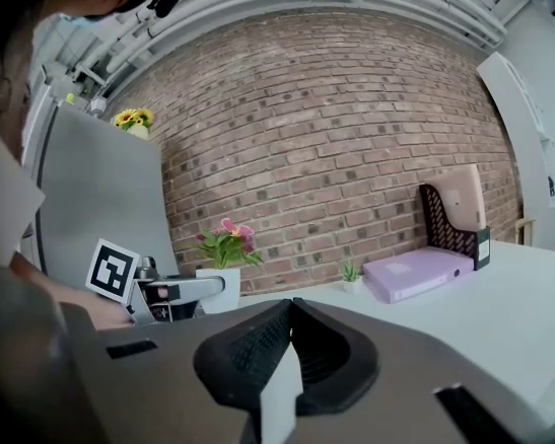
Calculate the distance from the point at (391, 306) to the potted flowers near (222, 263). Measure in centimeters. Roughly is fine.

42 cm

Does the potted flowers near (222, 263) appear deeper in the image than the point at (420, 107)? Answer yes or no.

no

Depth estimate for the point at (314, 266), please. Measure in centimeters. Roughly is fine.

59 cm

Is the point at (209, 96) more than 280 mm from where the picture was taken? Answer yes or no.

yes

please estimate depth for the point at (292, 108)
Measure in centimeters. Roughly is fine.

58 cm

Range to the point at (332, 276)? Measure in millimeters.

574 mm

